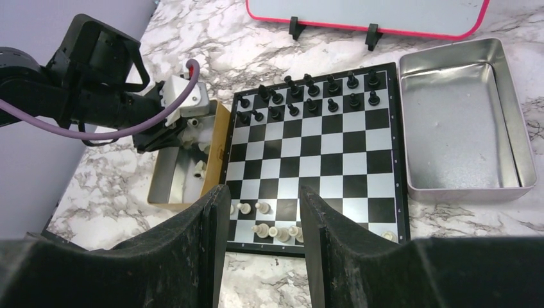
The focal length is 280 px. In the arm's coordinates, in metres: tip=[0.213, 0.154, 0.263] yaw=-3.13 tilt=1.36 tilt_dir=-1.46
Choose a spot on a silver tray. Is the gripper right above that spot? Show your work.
Silver tray: at (469, 153)
Spot straight below the gripper: (350, 250)
Offset right in the image ≈ 0.156 m
Offset up in the image ≈ 0.100 m
Image right, in the arm's axes = (cos(yaw), sin(yaw)) = (cos(-3.13), sin(-3.13)) = (-1.000, -0.012)
Image up, in the arm's axes = (-sin(yaw), cos(yaw)) = (0.012, -1.000)
Move = offset right · image right + offset up · image up = 0.156 · (-1.000, -0.012) + 0.100 · (0.012, -1.000) = (-0.155, -0.102) m
Target = tip + move = (0.213, 0.154) + (-0.155, -0.102) = (0.058, 0.052) m
Distance to move = √((-0.155)² + (-0.102)²) = 0.186 m
Lined up (within 0.02 m)? 0.186 ≥ 0.02, so no
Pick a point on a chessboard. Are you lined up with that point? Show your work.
Chessboard: at (314, 136)
Spot straight below the gripper: (350, 250)
Offset right in the image ≈ -0.028 m
Offset up in the image ≈ 0.161 m
Image right, in the arm's axes = (cos(yaw), sin(yaw)) = (cos(-3.13), sin(-3.13)) = (-1.000, -0.012)
Image up, in the arm's axes = (-sin(yaw), cos(yaw)) = (0.012, -1.000)
Move = offset right · image right + offset up · image up = -0.028 · (-1.000, -0.012) + 0.161 · (0.012, -1.000) = (0.030, -0.161) m
Target = tip + move = (0.213, 0.154) + (0.030, -0.161) = (0.243, -0.007) m
Distance to move = √(0.030² + (-0.161)²) = 0.164 m
Lined up (within 0.02 m)? 0.164 ≥ 0.02, so no
